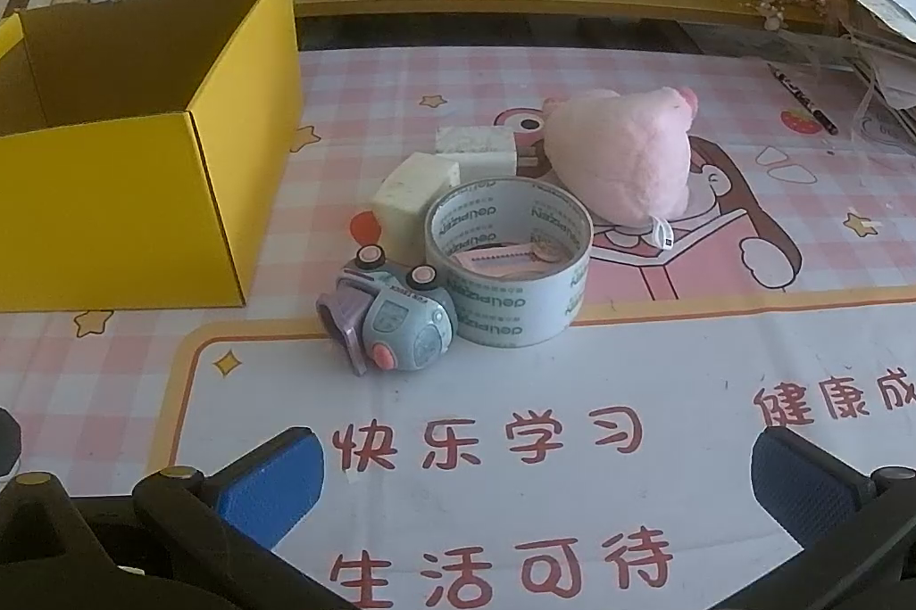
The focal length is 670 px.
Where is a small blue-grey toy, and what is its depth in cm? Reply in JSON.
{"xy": [392, 328], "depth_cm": 28.2}
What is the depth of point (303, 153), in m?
0.435
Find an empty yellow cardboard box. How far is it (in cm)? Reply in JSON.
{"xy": [84, 208], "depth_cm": 27.0}
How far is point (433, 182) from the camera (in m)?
0.350
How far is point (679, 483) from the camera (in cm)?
27.1
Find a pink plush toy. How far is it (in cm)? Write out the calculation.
Position in the image: (624, 159)
Edges: (619, 94), (619, 226)
Apparent size = 226 - 94 = 132 px
Physical size: about 7.5 cm
Distance from the camera = focal length * physical size / apparent size = 670 * 7.5 / 132 = 38.1 cm
